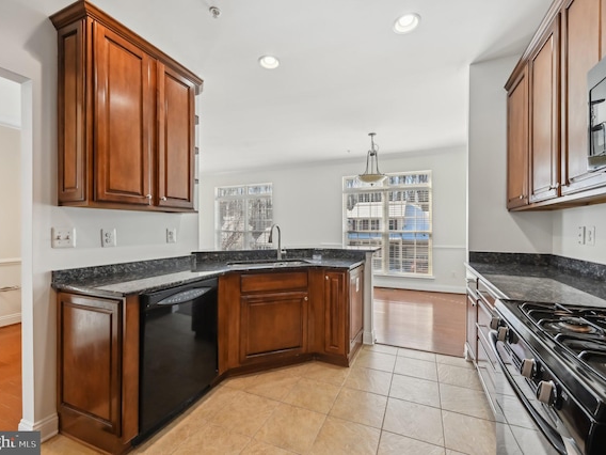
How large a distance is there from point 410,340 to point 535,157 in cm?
218

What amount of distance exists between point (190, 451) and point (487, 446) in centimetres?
169

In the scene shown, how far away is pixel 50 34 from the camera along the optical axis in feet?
6.01

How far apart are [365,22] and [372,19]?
0.19ft

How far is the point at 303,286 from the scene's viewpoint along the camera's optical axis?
261 centimetres

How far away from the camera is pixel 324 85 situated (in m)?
3.07

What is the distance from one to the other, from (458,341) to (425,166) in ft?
11.8

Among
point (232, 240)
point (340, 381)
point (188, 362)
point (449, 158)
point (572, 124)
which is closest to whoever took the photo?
point (572, 124)

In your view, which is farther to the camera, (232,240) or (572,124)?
(232,240)

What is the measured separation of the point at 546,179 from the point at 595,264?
675mm

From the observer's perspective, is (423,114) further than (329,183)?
No

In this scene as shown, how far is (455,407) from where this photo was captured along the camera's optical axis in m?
2.00

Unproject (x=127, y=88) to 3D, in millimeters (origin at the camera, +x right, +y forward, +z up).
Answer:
(-1161, 1939, 923)

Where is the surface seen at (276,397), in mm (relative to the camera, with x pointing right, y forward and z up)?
(-193, 2157, -1265)

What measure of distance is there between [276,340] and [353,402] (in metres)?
0.80

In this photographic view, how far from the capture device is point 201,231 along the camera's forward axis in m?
8.23

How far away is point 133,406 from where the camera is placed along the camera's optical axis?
5.35 feet

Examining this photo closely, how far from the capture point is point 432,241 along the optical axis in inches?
222

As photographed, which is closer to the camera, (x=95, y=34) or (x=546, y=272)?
(x=95, y=34)

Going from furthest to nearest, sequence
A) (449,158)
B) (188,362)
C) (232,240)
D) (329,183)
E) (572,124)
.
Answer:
1. (232,240)
2. (329,183)
3. (449,158)
4. (188,362)
5. (572,124)

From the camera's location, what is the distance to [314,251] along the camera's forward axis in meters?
3.22

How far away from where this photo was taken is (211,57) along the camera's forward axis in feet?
8.35

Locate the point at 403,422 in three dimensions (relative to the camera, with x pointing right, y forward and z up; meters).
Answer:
(0.65, 1.86, -1.26)
